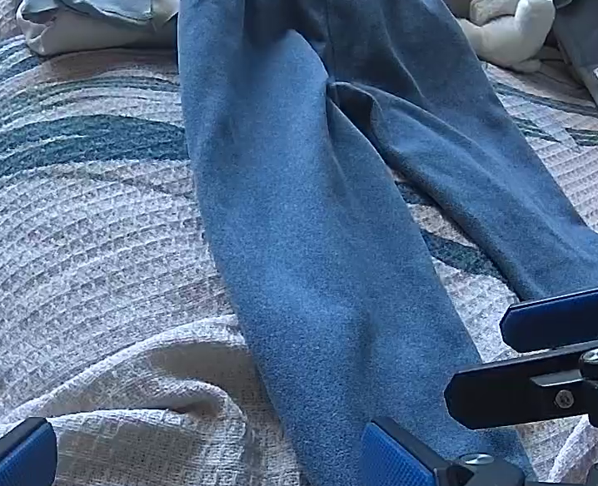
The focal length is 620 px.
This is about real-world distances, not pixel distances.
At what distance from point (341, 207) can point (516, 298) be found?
0.363ft

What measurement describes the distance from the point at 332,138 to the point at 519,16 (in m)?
0.31

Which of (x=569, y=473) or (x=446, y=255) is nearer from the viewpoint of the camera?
(x=569, y=473)

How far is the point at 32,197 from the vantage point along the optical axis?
321 millimetres

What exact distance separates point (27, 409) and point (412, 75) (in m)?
0.37

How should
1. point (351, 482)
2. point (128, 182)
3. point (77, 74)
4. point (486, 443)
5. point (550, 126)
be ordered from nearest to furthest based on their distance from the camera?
1. point (351, 482)
2. point (486, 443)
3. point (128, 182)
4. point (77, 74)
5. point (550, 126)

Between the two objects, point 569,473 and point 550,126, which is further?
point 550,126

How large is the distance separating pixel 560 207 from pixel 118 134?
29.8 cm

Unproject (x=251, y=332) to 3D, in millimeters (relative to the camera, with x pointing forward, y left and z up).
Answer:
(252, 19, -36)

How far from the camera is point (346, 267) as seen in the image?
0.954 ft

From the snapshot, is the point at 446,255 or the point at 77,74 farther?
the point at 77,74

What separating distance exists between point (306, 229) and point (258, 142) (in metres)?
0.07

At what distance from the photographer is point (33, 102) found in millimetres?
377

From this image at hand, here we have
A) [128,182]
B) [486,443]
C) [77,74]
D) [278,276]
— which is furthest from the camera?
[77,74]

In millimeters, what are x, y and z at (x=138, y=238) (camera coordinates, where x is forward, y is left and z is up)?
(298, 78, 3)

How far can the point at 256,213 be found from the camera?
1.027 ft

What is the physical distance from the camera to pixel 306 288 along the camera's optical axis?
27.6 cm

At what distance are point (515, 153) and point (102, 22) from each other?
0.32m

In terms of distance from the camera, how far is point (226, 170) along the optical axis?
321 mm

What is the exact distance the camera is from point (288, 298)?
266 mm

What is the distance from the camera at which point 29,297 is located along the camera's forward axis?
0.28 meters

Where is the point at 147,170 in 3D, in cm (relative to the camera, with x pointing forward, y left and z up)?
(33.4, 8.2, 4.1)

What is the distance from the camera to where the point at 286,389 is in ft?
0.77
